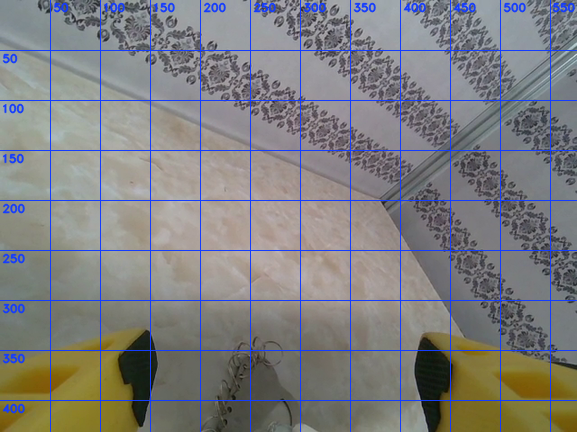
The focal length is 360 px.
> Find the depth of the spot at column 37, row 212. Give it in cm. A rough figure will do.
27
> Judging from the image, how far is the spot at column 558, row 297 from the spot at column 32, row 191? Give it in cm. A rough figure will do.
83
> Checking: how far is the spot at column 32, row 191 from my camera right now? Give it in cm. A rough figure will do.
28
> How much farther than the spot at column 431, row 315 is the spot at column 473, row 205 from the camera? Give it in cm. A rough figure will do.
16
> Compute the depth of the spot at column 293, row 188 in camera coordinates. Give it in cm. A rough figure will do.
59
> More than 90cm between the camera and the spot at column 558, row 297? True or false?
false
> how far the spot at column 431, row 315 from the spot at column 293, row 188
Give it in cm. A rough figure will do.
34
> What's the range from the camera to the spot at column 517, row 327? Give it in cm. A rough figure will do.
69
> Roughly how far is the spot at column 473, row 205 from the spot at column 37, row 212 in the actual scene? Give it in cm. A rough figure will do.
81
